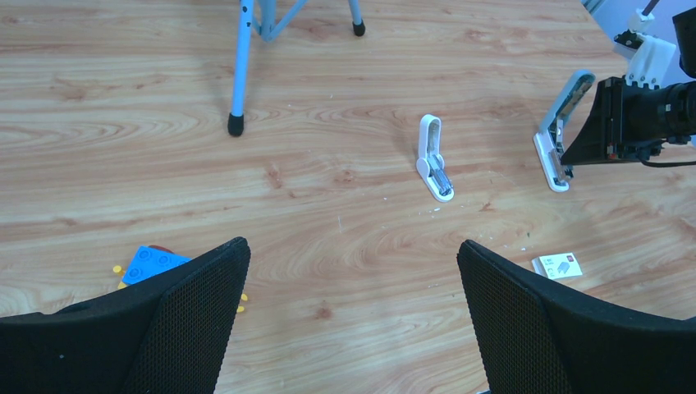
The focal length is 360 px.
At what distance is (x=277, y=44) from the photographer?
1.751 feet

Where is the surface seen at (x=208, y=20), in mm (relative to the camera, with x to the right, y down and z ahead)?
(-217, -270, 524)

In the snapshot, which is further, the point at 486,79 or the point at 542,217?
the point at 486,79

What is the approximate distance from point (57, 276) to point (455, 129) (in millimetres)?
511

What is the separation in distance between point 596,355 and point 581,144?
49.2 cm

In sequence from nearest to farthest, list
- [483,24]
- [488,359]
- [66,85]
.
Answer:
[488,359], [66,85], [483,24]

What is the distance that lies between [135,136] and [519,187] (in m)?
0.510

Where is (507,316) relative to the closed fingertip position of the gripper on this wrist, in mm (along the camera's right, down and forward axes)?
(45, 15, -48)

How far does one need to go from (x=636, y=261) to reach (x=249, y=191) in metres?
0.537

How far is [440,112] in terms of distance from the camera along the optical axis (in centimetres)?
54.6

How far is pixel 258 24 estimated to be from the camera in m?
0.500

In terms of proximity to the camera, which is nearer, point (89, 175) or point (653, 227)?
point (89, 175)

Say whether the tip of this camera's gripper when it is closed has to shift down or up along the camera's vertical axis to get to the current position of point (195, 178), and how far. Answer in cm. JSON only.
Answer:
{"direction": "up", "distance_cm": 4.4}

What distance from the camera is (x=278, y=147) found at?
1.473 ft

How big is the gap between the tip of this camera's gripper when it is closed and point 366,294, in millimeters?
252

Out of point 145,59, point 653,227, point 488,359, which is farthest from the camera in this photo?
point 653,227

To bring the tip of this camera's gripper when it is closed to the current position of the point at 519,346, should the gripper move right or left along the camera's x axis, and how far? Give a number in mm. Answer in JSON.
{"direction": "right", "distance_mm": 45}

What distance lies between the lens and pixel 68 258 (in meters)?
0.336

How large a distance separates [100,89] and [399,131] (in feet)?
1.265

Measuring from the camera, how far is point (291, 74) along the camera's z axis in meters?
0.513

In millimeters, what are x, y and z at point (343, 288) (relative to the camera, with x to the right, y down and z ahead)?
(-12, 95, 384)

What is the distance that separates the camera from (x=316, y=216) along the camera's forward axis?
0.417 meters

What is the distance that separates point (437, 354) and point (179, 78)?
18.26 inches

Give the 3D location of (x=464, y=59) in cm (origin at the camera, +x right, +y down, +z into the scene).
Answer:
(19.4, -24.9, 62.2)

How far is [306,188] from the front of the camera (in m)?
0.431

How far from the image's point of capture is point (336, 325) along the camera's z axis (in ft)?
1.197

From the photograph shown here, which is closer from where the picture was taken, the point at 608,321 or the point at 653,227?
the point at 608,321
